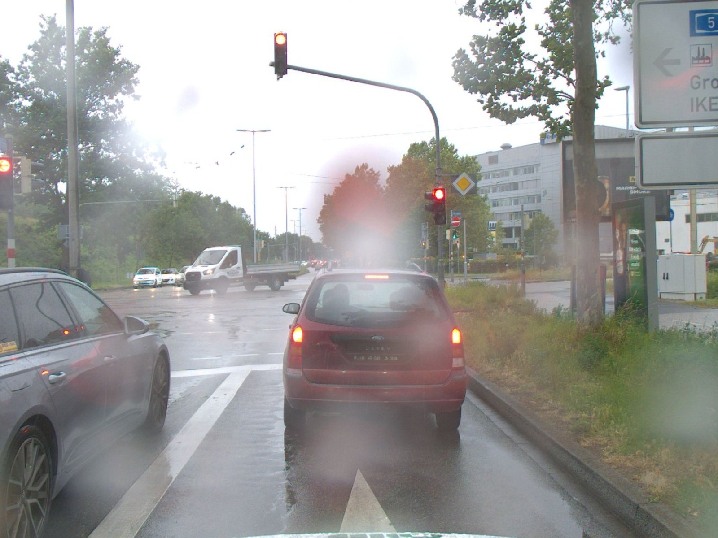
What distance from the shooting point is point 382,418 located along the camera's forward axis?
6.03m

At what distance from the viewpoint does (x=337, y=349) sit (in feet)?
19.9

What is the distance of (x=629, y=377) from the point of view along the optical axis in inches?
317

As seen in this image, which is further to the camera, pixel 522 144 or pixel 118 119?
pixel 118 119

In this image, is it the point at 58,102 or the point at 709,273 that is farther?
the point at 58,102

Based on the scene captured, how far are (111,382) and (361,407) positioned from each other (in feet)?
6.75

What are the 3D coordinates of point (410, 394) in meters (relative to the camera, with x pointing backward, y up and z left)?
(-6.01, -0.99, -0.43)

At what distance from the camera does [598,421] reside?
6.97 meters

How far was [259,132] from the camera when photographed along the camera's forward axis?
50.8 metres

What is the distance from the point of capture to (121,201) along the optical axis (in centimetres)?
5853

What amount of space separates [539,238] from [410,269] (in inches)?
63.6

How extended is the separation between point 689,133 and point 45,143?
58.4 m

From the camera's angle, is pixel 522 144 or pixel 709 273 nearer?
pixel 522 144

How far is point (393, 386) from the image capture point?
6082mm

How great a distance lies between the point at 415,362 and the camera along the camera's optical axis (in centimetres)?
612

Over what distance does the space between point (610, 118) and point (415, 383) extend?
317cm

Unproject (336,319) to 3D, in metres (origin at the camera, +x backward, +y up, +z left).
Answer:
(-6.11, -0.41, 0.19)

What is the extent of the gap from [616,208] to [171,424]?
469cm

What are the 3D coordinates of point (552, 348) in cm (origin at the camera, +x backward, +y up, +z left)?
(-880, -92, -234)

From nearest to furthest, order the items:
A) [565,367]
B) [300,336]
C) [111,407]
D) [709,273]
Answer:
1. [111,407]
2. [300,336]
3. [565,367]
4. [709,273]

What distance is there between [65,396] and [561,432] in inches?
186

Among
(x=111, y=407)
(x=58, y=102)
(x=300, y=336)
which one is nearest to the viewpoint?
(x=111, y=407)

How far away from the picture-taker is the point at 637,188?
6.98 metres
